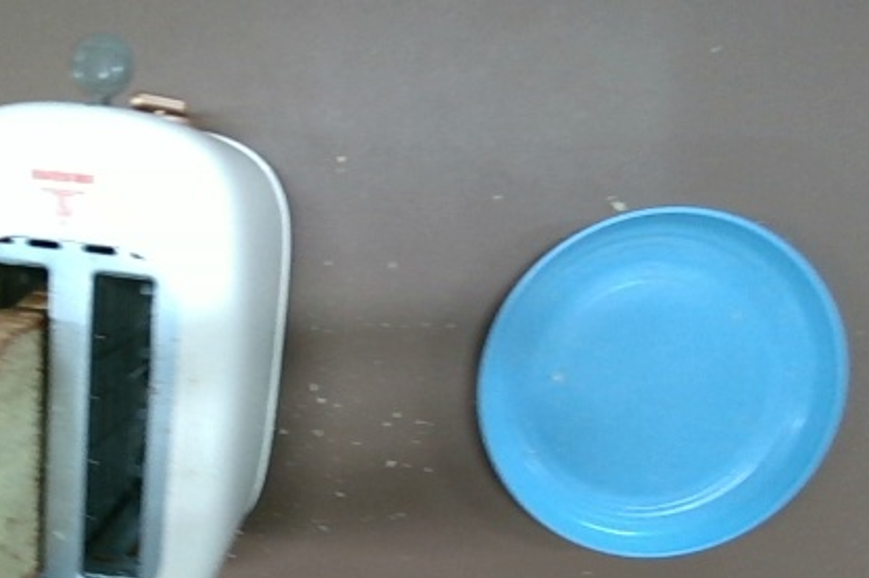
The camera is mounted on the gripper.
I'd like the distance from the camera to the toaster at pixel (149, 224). 30.2 centimetres.
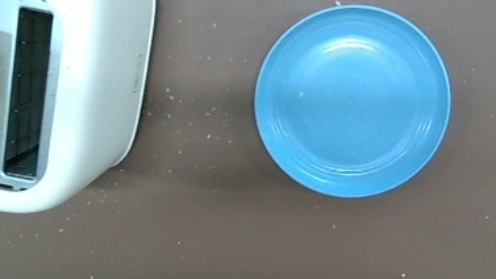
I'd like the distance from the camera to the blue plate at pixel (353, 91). 53.1 centimetres.
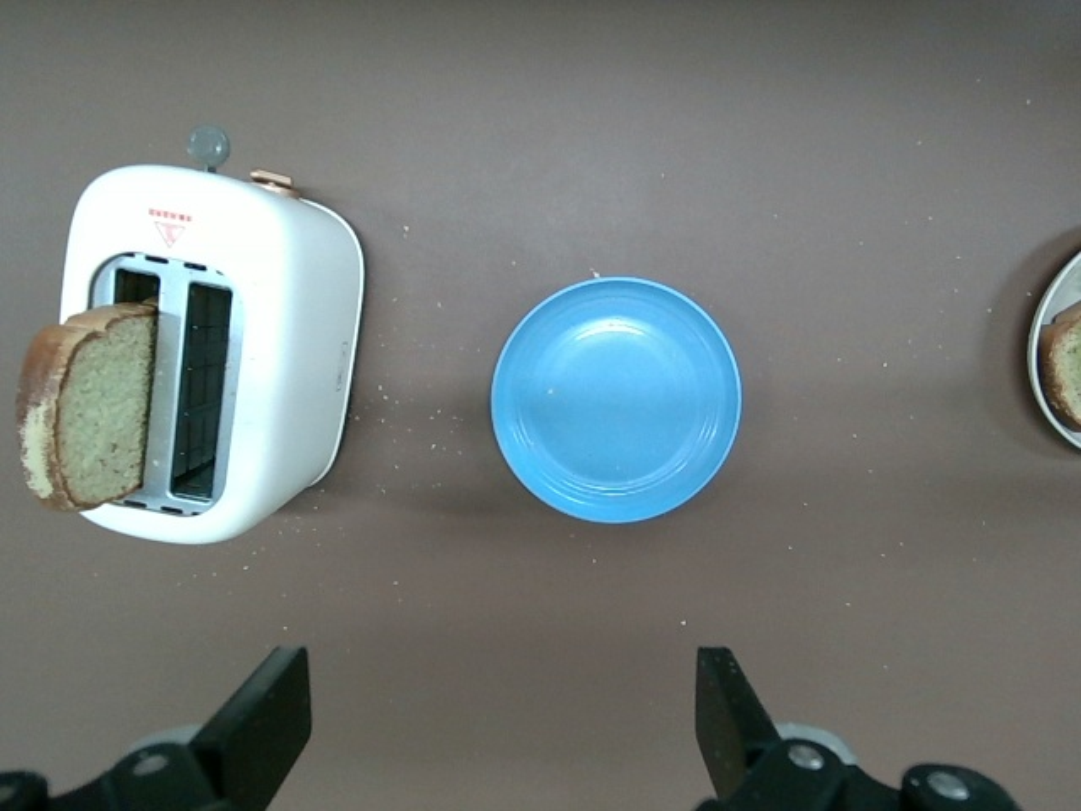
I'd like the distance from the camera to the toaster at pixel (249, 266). 36.4 centimetres.
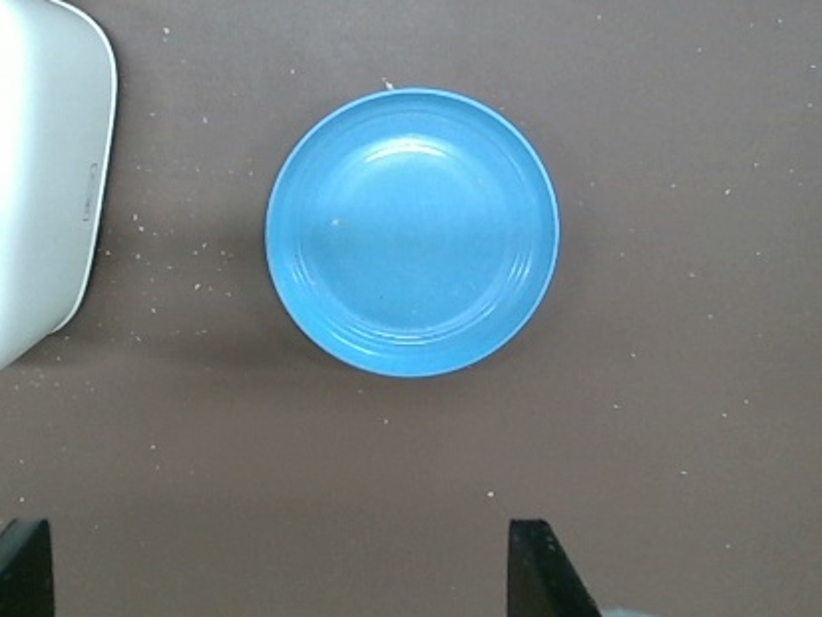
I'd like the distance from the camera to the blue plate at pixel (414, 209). 53.5 centimetres.
